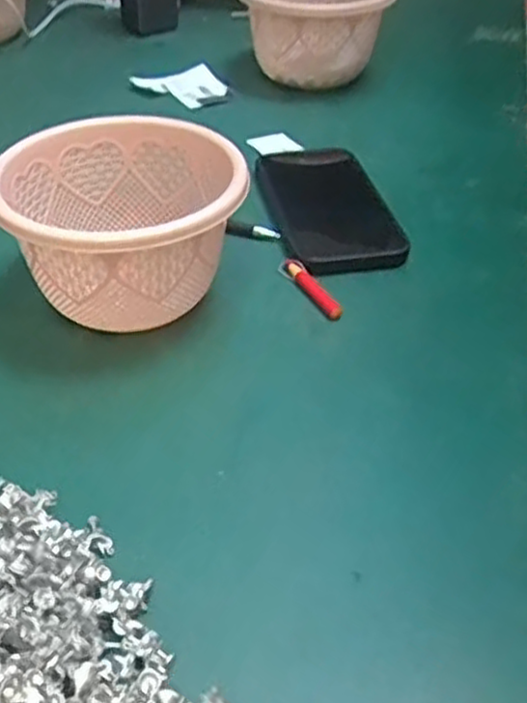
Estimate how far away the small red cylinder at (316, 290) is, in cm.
48.2
